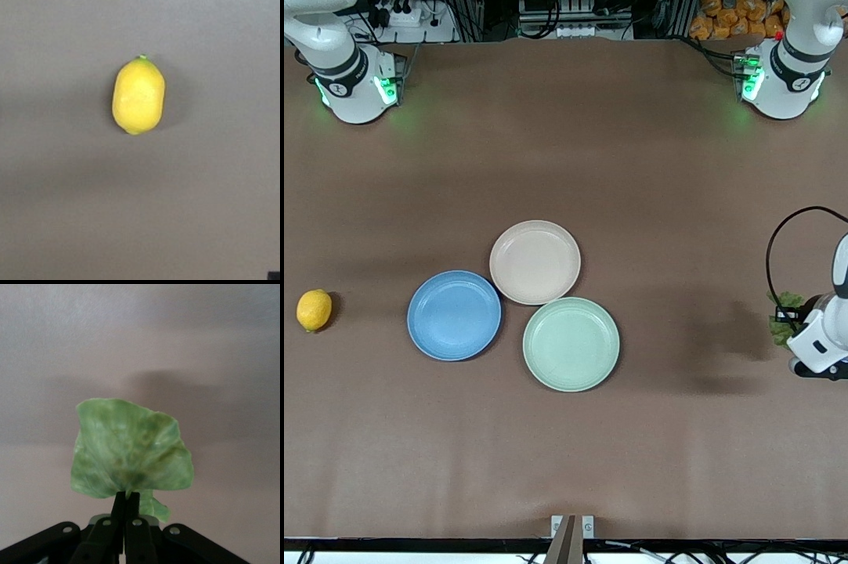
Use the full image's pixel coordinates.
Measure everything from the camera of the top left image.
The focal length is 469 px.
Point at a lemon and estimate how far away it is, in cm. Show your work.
Position in the image: (137, 96)
Edges: (135, 135), (141, 55)
Size in the image = √((141 − 135)² + (135 − 55)²) = 80 px
Physical size ≈ 9.1 cm
Depth = focal length × physical size / size in the image = 469 × 9.1 / 80 = 53.3 cm
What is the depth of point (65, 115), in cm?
57.9
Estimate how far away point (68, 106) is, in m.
0.577
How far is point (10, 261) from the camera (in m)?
0.613
